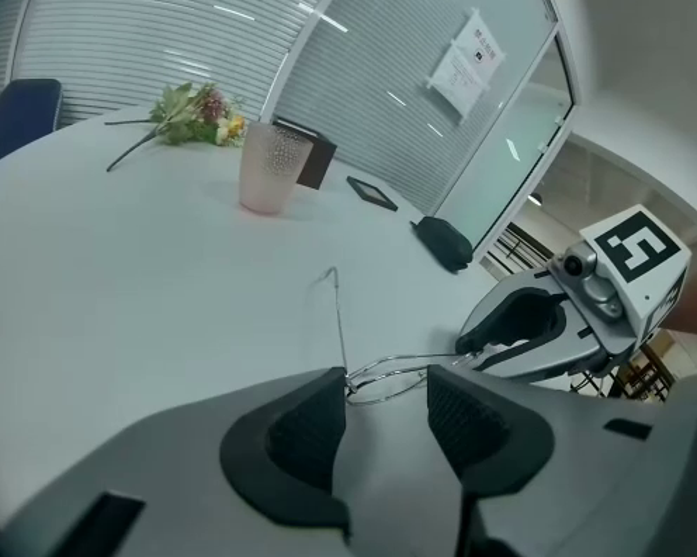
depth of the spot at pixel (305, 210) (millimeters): 317
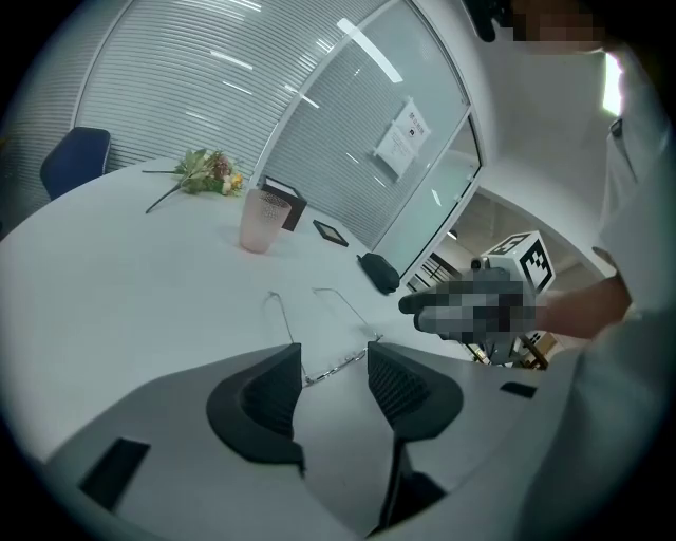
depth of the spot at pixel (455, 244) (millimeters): 4423
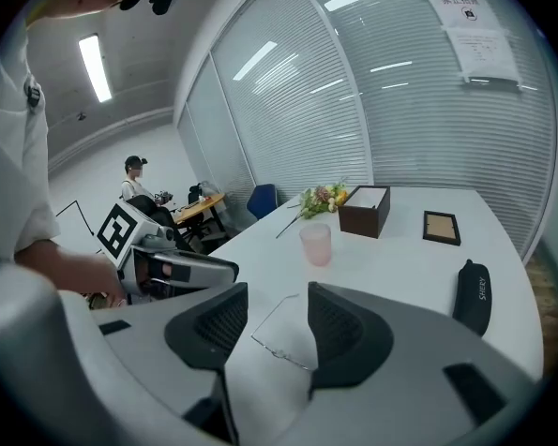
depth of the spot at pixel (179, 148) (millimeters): 2528
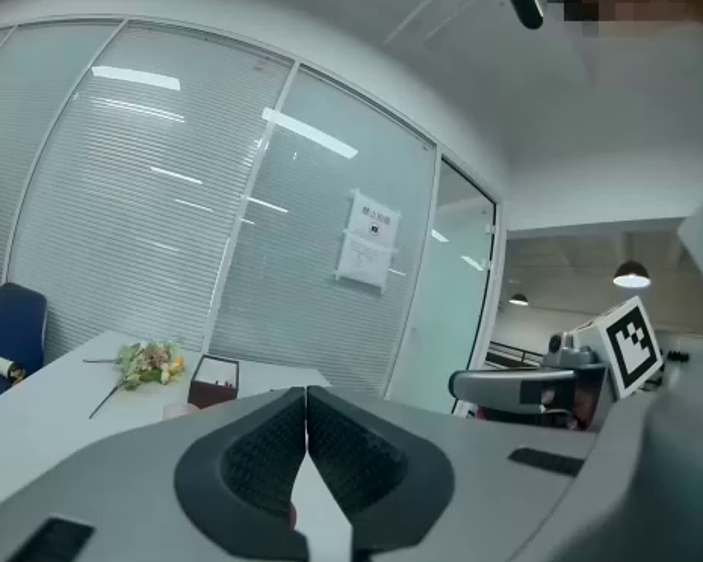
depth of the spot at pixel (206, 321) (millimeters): 847
